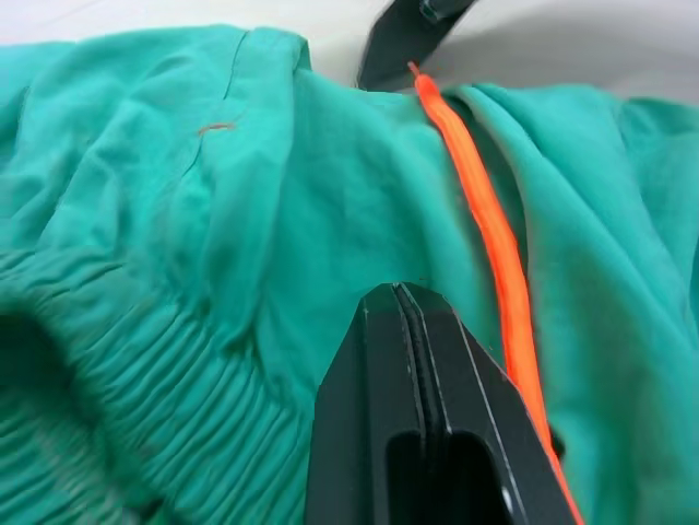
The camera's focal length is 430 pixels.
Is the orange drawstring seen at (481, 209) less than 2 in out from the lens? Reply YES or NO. NO
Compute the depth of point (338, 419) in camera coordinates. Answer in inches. 2.3 in
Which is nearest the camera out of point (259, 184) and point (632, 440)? point (632, 440)
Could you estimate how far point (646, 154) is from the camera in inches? 4.6 in
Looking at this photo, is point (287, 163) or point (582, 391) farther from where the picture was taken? point (287, 163)
